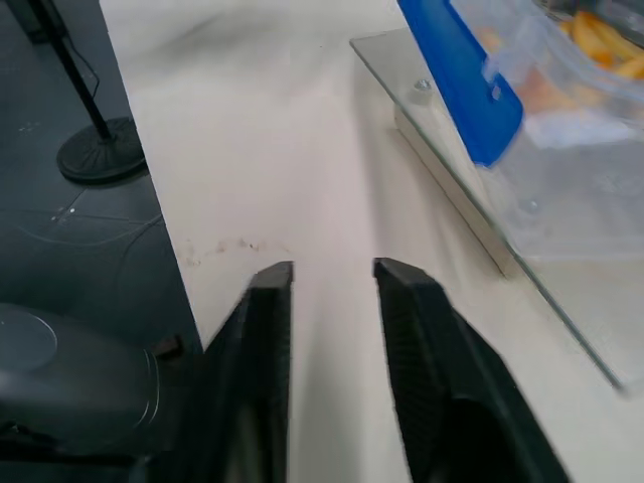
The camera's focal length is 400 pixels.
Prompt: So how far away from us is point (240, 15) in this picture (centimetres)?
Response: Depth: 39.0 cm.

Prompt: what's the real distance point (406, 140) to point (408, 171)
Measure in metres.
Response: It comes to 0.029 m.

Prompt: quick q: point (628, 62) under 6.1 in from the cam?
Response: nope

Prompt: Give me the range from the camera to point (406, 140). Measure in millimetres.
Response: 244 mm.

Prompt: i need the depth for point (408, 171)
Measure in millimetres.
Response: Estimated at 226 mm.

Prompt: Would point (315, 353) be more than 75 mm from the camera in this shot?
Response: yep

